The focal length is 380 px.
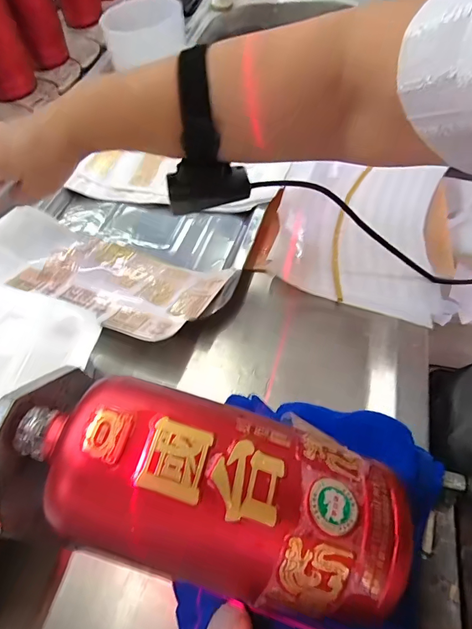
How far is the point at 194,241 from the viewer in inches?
16.33

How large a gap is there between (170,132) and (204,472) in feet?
0.787

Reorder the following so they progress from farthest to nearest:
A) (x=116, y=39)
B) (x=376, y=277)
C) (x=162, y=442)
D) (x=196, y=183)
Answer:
1. (x=116, y=39)
2. (x=376, y=277)
3. (x=196, y=183)
4. (x=162, y=442)

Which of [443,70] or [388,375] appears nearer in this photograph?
[443,70]

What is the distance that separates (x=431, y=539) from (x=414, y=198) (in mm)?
283

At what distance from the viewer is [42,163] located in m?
0.298

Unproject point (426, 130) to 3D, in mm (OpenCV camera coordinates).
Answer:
(103, -100, 219)

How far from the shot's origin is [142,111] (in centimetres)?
27.2

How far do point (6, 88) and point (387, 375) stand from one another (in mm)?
664

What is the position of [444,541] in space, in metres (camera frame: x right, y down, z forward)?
(0.125, 0.138, 0.243)

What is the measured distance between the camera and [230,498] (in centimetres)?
16.1

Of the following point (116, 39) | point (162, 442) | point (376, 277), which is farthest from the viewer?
point (116, 39)

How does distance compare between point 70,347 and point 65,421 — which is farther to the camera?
point 70,347

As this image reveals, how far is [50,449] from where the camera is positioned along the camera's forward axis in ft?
0.631

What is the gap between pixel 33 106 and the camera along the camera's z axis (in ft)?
1.821

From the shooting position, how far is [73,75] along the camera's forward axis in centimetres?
61.0

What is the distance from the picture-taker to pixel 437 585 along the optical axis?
0.781 ft

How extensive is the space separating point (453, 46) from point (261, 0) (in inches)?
31.37

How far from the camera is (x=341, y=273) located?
36.9 centimetres

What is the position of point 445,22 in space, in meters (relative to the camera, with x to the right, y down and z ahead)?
(0.099, -0.139, 0.192)

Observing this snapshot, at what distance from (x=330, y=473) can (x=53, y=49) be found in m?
0.760

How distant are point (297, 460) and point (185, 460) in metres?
0.052

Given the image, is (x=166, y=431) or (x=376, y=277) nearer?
(x=166, y=431)
